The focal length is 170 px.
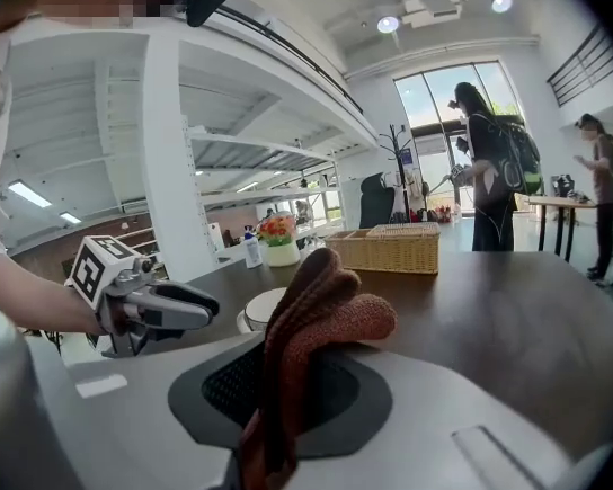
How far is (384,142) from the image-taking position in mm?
4778

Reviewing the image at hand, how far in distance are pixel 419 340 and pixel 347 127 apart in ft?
13.250

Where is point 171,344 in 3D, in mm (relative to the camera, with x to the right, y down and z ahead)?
(-262, 198, 245)

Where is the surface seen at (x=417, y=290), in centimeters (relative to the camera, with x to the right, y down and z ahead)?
(23.7, 9.4, 32.7)

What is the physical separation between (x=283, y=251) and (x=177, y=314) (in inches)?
19.05

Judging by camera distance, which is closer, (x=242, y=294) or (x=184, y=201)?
(x=242, y=294)

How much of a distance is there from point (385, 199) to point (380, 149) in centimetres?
476.0

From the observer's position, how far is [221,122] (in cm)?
233.1

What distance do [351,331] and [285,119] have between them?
372.5 cm

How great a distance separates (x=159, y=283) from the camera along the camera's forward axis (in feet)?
0.622

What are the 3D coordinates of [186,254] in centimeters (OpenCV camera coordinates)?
(-62.0, 4.5, 75.4)

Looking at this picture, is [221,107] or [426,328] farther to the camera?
[221,107]

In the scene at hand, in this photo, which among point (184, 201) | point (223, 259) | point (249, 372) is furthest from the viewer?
point (223, 259)

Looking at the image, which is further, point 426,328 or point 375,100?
point 375,100

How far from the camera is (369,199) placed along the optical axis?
5.362 ft

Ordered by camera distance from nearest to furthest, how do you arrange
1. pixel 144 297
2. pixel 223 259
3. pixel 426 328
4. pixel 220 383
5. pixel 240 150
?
pixel 220 383
pixel 144 297
pixel 426 328
pixel 223 259
pixel 240 150

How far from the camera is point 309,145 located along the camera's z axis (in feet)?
13.639

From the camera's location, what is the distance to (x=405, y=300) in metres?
0.304

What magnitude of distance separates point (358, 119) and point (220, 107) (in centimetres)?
304.4

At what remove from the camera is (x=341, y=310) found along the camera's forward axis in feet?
0.262

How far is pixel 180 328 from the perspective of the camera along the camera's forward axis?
5.94 inches

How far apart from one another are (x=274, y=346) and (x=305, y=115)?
378.3 cm

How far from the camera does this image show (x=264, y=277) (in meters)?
0.549
